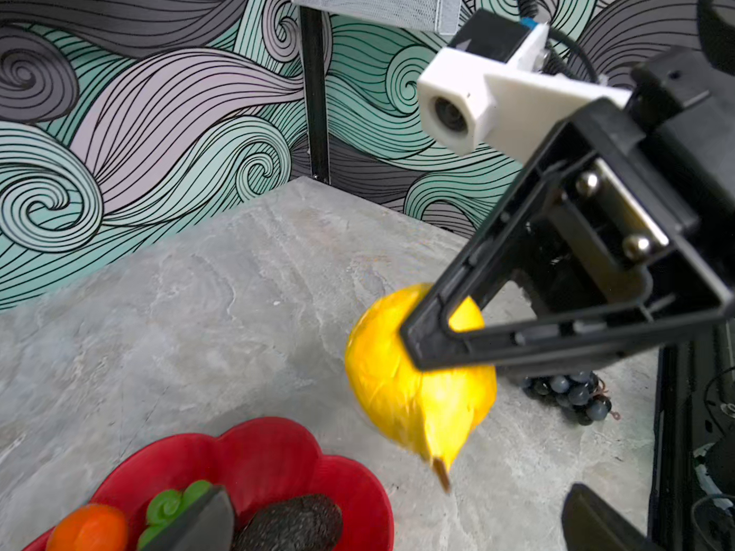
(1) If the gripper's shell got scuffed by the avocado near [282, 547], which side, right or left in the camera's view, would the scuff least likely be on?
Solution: right
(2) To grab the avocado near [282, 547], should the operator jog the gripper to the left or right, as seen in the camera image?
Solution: left
